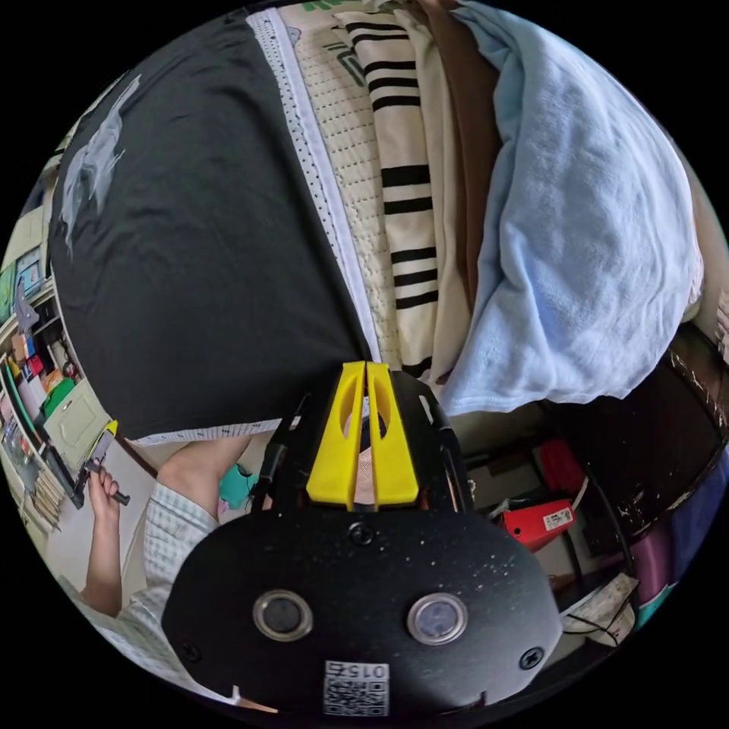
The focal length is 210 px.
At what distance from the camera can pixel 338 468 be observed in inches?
2.60

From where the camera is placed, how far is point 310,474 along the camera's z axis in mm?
64

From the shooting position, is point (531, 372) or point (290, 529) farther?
point (531, 372)

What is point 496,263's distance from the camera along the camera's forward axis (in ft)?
0.42

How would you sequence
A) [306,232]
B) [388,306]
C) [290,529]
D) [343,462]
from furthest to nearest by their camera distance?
[388,306] > [306,232] > [343,462] > [290,529]

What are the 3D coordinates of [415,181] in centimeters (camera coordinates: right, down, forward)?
(4.0, -14.7, 12.3)

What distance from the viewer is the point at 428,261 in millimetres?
162

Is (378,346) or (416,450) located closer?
(416,450)

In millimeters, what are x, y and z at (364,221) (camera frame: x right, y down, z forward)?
(0, -125, 152)

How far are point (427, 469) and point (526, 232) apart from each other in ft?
0.52

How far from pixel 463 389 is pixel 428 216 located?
0.15m

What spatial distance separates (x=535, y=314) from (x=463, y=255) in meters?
0.07

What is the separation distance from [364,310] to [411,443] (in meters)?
0.14

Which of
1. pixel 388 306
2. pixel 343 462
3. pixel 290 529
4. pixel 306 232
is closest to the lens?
pixel 290 529

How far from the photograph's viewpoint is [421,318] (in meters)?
0.18

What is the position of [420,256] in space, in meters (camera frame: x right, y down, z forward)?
(0.047, -0.097, 0.160)

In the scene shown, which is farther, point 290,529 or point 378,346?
point 378,346

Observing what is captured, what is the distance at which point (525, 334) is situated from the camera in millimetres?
130

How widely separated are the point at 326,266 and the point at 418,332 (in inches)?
3.88

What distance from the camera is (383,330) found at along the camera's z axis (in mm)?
204

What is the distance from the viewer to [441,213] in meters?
0.14

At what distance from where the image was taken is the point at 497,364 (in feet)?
0.50

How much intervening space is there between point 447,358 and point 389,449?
0.15 meters
